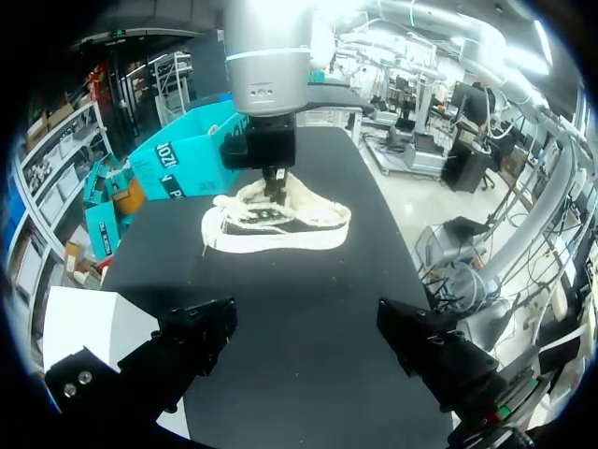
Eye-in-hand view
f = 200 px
Operator: Distance of the teal shoebox located at (183, 154) from the lens? Round it.
Robot: Roughly 35 cm.
Operator: Distance of the spot at (396, 226) from the lens? Round it.
Robot: Roughly 38 cm.
Operator: Distance of the spot at (147, 238) from the lens? Round it.
Robot: Roughly 36 cm.
Operator: Distance of the spot at (326, 352) from the lens? Round it.
Robot: Roughly 23 cm.
